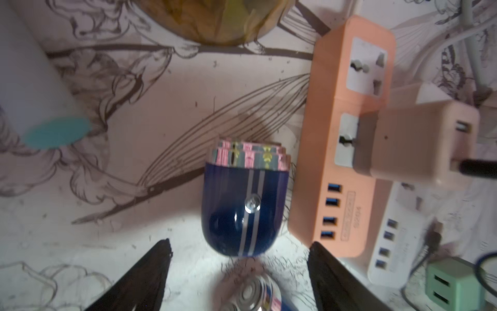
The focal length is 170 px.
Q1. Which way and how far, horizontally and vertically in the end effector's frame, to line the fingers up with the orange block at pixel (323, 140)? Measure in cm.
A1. right: 5.8 centimeters, then up: 4.0 centimeters

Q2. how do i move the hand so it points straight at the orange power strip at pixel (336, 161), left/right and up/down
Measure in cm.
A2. right: 6.7 centimeters, then up: 2.8 centimeters

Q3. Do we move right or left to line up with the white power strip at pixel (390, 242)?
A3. right

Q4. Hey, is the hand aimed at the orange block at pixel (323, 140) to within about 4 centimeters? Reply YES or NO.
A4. NO

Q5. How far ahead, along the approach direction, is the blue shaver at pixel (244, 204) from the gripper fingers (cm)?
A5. approximately 1.7 centimeters

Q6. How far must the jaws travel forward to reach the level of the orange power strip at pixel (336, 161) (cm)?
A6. approximately 4.3 centimeters

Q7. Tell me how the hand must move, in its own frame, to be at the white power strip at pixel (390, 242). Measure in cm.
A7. right: 12.1 centimeters, then down: 3.5 centimeters, then forward: 3.2 centimeters

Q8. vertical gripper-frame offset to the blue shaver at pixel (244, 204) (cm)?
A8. up: 1.6 centimeters

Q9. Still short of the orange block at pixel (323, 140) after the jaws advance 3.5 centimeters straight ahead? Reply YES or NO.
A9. YES

